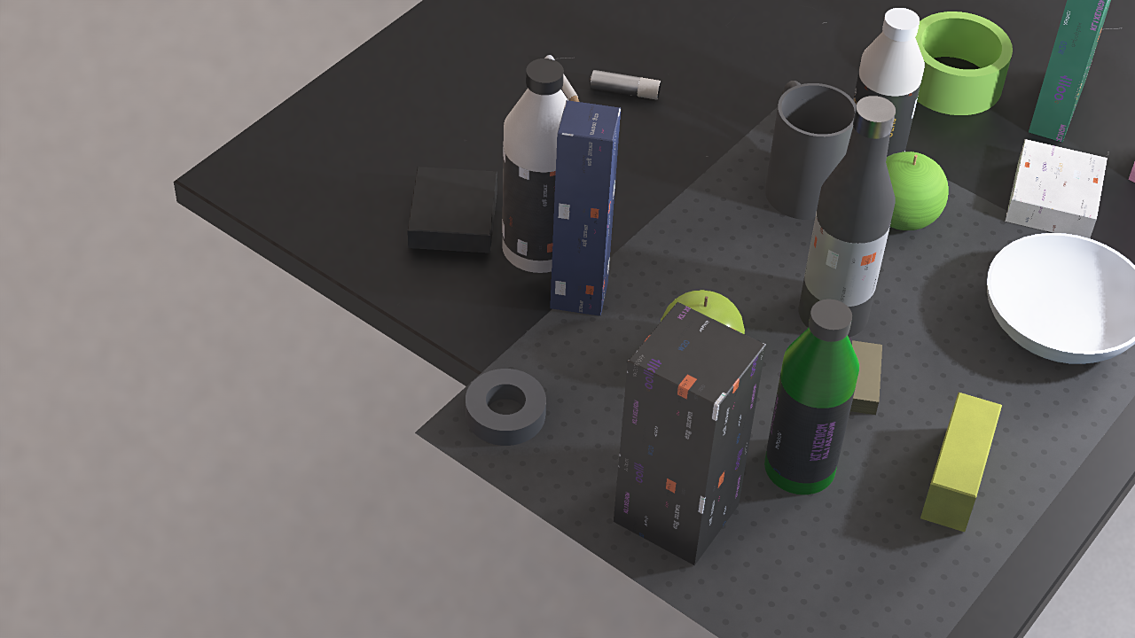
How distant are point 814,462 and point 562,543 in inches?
39.22

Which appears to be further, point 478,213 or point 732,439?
point 478,213

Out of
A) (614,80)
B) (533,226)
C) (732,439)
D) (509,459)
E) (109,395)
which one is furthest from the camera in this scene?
(109,395)

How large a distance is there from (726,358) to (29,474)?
1.409 m

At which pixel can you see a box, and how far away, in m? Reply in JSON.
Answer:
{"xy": [686, 431], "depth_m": 1.309}

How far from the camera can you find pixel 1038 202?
1651 millimetres

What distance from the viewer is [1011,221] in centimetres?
167.2

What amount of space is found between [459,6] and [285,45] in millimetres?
1238

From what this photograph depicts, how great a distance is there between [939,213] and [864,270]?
15.9cm

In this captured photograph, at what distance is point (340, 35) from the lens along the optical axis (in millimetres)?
3055

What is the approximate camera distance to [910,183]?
5.300 feet

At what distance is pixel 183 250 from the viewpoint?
2.717m

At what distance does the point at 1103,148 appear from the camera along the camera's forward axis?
1745 millimetres

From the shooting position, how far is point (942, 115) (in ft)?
5.801

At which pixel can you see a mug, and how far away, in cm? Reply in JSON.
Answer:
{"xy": [807, 151], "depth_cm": 160.8}

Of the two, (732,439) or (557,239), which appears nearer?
(732,439)

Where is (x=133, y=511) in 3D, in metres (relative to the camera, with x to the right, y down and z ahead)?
(-0.559, 0.248, 2.402)

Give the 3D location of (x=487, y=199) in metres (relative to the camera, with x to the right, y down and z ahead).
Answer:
(-0.070, -0.105, 1.638)

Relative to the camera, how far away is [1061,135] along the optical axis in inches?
68.58
